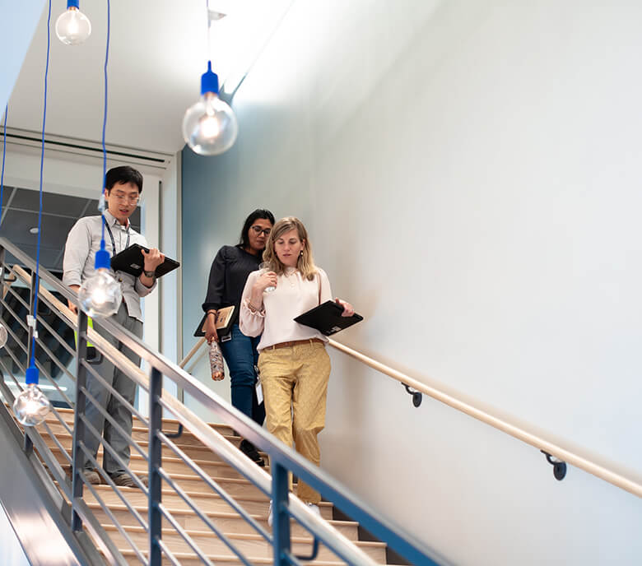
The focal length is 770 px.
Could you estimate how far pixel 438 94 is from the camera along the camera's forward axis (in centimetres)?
365

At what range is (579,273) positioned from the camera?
273cm

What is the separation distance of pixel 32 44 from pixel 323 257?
282cm

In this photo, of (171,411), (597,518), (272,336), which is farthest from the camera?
(272,336)

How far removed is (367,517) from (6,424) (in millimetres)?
2493

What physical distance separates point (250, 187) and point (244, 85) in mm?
893

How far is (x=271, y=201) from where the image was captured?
5359 mm

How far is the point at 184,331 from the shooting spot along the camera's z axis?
6.71 m

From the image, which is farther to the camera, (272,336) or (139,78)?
(139,78)

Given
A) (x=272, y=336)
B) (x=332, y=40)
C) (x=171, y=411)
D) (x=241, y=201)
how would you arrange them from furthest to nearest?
(x=241, y=201)
(x=332, y=40)
(x=272, y=336)
(x=171, y=411)

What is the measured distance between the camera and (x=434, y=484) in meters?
3.40

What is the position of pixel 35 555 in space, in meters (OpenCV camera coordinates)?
(-1.05, 1.01, 2.85)

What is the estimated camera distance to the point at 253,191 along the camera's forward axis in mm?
5676

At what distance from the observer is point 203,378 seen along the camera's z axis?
6324 millimetres

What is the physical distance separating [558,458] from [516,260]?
80 cm

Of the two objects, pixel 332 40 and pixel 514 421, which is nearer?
pixel 514 421

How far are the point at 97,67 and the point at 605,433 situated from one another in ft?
15.5

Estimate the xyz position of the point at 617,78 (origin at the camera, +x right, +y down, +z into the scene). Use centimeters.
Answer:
(101, -70, 264)

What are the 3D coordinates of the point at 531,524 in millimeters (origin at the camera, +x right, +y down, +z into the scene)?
(770, 885, 2830)

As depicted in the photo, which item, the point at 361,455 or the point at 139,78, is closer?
the point at 361,455

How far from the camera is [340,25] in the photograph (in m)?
4.63

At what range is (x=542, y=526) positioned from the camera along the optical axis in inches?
109

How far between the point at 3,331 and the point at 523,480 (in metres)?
2.23
